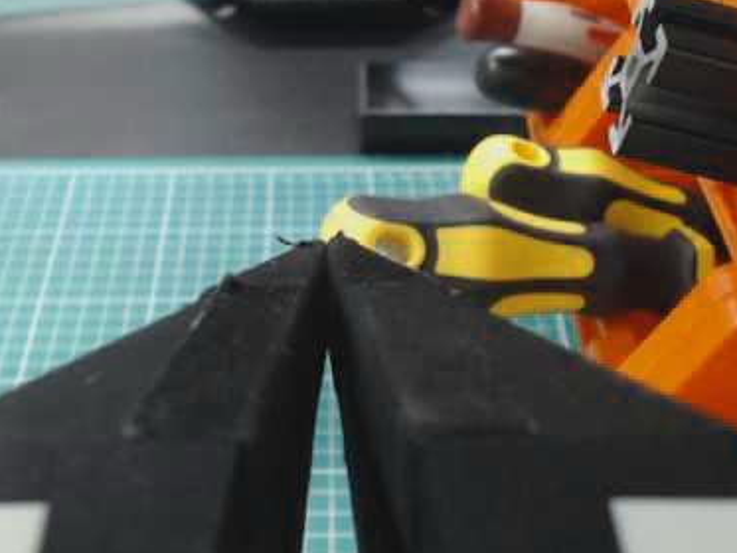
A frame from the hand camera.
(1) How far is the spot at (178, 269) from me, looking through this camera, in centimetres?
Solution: Roughly 55.3 cm from the viewpoint.
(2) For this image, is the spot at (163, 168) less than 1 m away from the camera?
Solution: yes
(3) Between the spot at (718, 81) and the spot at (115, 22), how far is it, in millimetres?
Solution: roughly 571 mm
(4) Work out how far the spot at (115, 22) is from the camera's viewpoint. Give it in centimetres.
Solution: The camera is 70.9 cm from the spot at (115, 22).
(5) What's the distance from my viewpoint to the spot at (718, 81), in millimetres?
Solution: I'd say 183 mm.
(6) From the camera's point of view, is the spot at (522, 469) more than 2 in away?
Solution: yes
